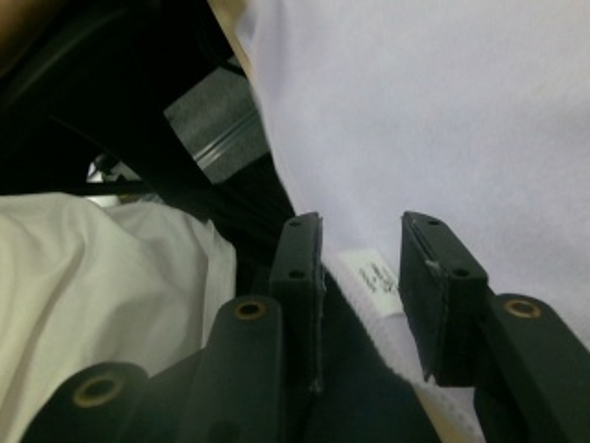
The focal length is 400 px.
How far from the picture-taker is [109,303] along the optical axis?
225 millimetres

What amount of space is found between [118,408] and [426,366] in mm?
60

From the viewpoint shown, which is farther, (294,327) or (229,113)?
(229,113)

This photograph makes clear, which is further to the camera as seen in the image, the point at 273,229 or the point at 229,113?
the point at 229,113

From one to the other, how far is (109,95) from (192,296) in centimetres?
26.9

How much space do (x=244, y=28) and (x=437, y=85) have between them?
0.201 metres

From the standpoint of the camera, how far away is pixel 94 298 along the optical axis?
0.228m

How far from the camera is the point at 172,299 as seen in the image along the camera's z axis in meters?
0.243

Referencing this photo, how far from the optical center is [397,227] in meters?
0.178

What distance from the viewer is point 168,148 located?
49.2cm

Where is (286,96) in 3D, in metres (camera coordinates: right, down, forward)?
(-0.005, -0.079, 0.256)

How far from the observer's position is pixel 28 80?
366 millimetres

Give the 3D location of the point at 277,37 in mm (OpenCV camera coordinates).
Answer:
(-11, -124, 271)

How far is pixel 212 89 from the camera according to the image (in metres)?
1.762

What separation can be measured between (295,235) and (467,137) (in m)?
0.117

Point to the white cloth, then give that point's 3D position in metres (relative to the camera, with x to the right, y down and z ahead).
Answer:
[528,120], at (0.099, -0.043, 0.162)

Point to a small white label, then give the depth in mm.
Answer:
(375, 277), 161 mm

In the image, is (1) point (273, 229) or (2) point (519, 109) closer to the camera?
(2) point (519, 109)

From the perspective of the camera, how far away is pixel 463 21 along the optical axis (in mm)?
199
